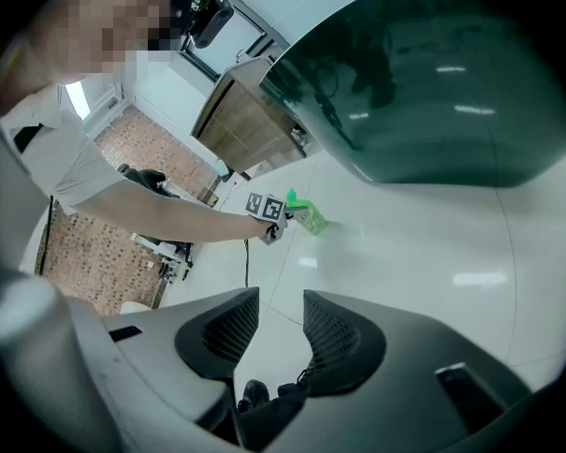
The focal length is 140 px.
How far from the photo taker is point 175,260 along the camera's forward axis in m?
1.748

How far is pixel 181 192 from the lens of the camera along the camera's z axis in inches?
68.33

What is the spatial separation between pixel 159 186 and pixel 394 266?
200.7 centimetres

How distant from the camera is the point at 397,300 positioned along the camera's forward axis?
11.55 inches

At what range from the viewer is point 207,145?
43.09 inches

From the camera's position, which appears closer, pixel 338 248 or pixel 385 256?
pixel 385 256

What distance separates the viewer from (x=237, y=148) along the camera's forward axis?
1044 mm

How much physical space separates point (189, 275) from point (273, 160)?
1.497 metres

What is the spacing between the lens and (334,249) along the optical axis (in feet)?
1.624

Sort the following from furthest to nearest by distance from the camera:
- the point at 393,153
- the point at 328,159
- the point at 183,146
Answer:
the point at 183,146 > the point at 328,159 > the point at 393,153

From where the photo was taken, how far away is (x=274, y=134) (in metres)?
0.826

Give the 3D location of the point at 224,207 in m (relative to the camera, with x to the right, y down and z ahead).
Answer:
(-0.698, -0.225, 1.591)

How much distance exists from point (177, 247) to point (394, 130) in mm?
2436

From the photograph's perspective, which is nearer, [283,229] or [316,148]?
[283,229]

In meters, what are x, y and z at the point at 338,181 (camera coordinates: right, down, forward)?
(0.269, -0.220, 0.643)

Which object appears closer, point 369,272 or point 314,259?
point 369,272

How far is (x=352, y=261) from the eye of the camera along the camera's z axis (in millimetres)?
432

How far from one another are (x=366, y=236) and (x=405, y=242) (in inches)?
5.01

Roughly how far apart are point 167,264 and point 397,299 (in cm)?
228.0

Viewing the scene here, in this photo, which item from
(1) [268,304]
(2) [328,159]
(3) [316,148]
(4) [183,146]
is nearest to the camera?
(1) [268,304]

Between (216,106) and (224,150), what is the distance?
420 mm

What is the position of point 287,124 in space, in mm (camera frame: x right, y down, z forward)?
(32, -681, 823)

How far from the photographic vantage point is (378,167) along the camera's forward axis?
1.264ft
